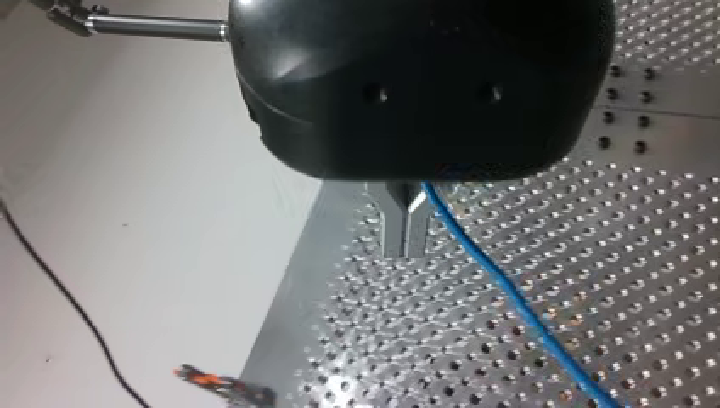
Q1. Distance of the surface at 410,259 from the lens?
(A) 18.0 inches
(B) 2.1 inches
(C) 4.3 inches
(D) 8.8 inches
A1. A

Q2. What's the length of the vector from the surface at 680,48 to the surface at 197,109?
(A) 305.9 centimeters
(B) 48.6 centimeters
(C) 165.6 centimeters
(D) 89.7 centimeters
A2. D

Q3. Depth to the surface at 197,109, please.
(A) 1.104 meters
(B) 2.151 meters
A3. A

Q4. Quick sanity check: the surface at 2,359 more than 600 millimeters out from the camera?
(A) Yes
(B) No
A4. A

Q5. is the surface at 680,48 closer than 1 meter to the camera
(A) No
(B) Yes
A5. B

